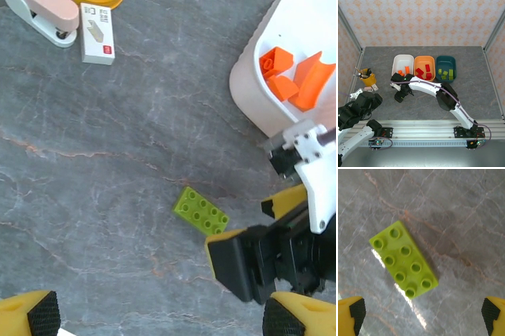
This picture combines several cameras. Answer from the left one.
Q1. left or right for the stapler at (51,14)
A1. Left

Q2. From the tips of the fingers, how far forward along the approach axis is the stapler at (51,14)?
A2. About 241 millimeters

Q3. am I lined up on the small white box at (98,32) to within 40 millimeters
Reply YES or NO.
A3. NO

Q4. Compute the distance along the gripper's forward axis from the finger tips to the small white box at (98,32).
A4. About 275 millimeters

